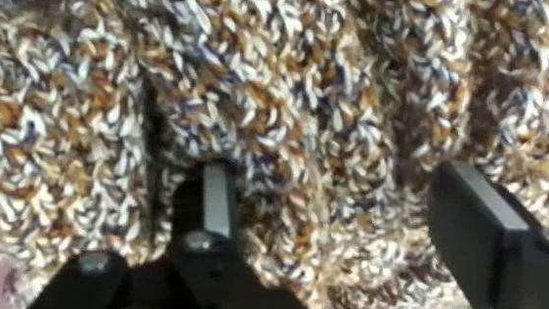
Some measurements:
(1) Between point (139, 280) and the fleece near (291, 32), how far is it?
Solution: Around 66 millimetres.
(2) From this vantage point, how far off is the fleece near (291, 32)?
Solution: Around 150 millimetres.
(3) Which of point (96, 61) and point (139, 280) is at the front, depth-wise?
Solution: Point (139, 280).
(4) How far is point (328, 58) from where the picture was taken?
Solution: Around 153 millimetres.
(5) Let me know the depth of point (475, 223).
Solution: Around 137 millimetres.
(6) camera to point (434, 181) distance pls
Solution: Around 157 millimetres.
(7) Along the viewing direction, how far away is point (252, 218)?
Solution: Around 154 millimetres.
